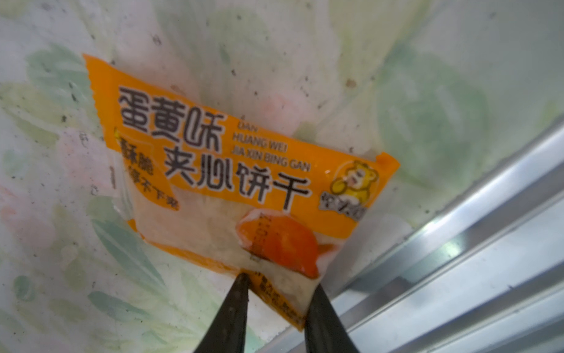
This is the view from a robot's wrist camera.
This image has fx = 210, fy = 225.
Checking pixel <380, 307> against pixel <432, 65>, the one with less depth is pixel <432, 65>.
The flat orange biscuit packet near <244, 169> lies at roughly 72 mm from the camera.
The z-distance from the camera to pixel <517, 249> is 73 mm.
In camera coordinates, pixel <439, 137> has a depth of 67 mm.
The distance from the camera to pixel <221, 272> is 97 mm.
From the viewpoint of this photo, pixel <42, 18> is 79 mm away.
